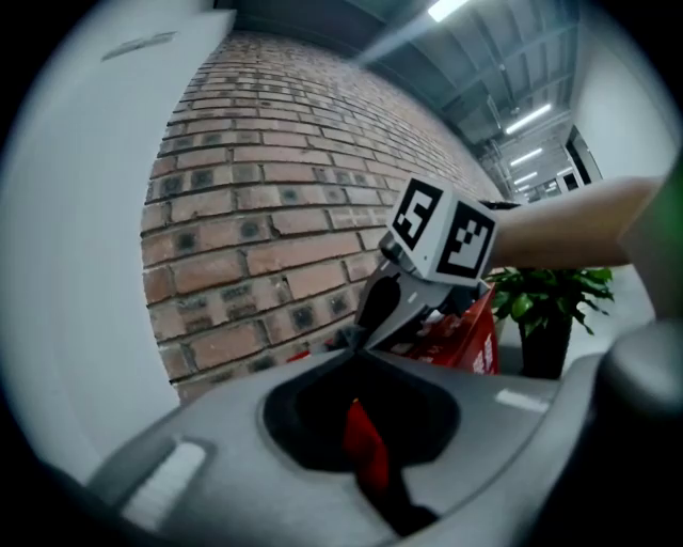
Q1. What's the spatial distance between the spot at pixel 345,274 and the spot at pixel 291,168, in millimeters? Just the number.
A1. 267

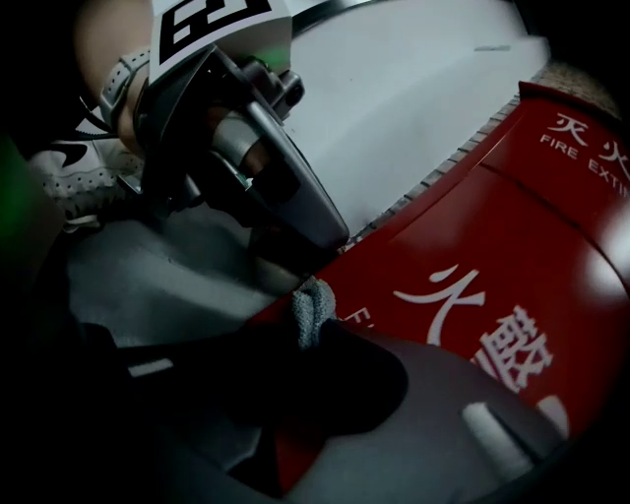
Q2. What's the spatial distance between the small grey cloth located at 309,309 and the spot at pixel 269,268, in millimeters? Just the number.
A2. 286

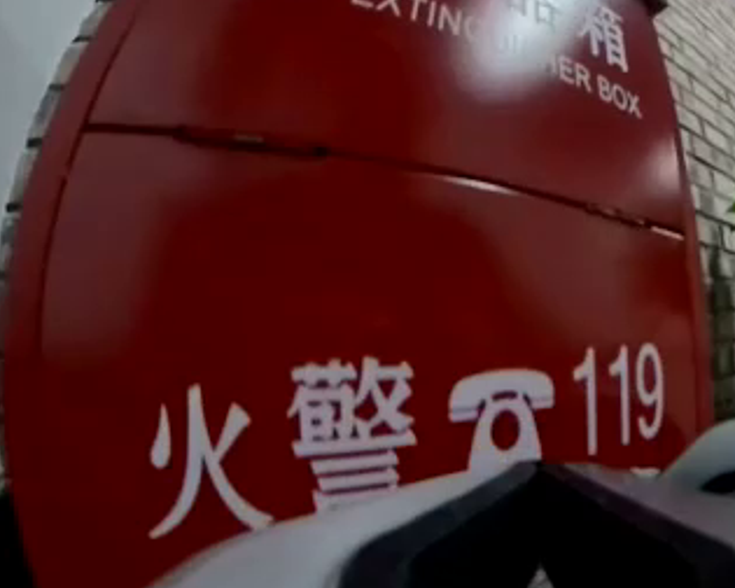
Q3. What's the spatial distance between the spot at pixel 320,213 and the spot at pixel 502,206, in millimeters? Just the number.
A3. 72

